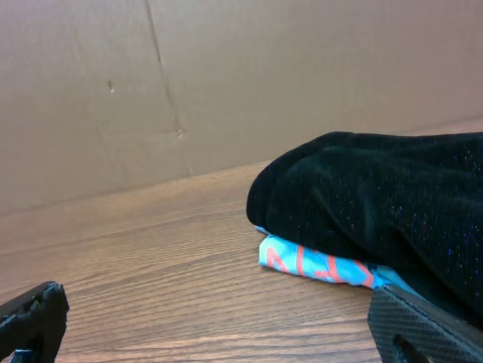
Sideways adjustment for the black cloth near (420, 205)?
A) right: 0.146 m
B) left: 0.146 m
A)
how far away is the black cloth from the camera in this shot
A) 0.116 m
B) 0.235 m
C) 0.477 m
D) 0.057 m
B)
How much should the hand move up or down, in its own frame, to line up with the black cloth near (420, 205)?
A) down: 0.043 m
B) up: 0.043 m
A)
